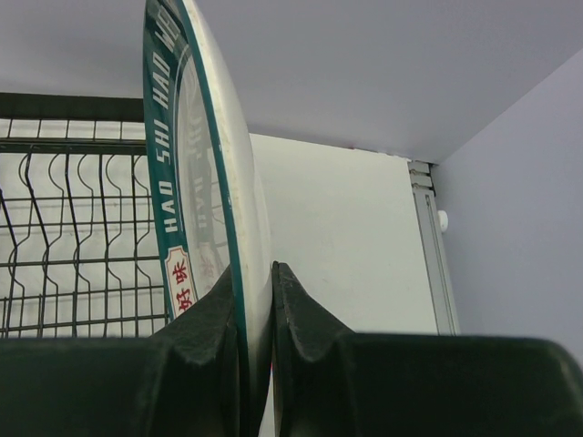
- the camera and the metal rail at column 429, row 246 more than 31 cm apart?
- Yes.
- the camera and the spot at pixel column 552, row 121 more than 39 cm apart?
- Yes.
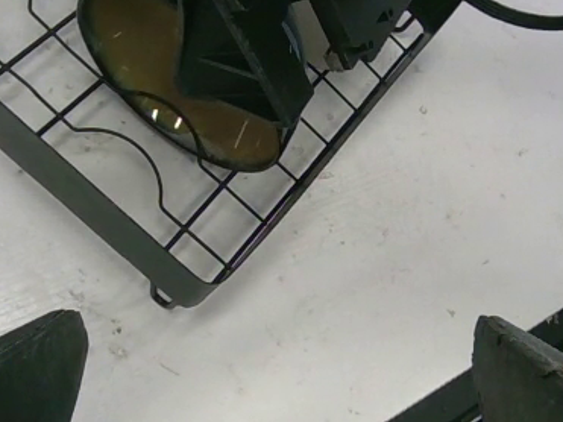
- the camera and the spot at pixel column 355, row 90 more than 80 cm apart?
- No.
- the camera and the spot at pixel column 213, row 32 more than 10 cm apart?
- Yes.
